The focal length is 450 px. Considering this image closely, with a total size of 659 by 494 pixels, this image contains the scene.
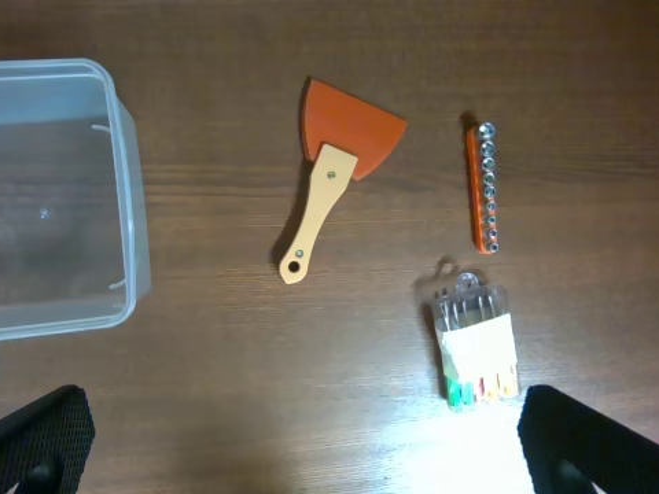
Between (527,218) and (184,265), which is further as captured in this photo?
(527,218)

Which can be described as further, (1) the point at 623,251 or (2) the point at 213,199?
(1) the point at 623,251

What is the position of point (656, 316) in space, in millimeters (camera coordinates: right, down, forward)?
(335, 71, 477)

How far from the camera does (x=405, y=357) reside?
43.6cm

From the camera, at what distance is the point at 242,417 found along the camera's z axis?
0.412 m

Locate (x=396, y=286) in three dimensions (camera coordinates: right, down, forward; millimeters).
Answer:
(63, 38, 433)

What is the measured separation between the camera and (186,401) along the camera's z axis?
403 millimetres

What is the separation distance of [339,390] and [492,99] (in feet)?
1.044

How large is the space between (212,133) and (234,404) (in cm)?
25.2

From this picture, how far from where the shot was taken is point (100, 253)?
1.275 feet

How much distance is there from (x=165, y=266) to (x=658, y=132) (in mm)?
508

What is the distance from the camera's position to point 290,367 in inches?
16.46

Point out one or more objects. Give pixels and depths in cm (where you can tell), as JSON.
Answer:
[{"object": "small clear plastic blister pack", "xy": [478, 350]}, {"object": "brown wooden table", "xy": [276, 410], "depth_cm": 41.7}]

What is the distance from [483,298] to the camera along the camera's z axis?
1.418 feet

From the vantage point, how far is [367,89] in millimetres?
424

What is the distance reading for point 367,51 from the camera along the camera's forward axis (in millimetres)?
424

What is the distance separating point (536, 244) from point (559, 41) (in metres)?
0.203

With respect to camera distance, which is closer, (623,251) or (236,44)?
(236,44)
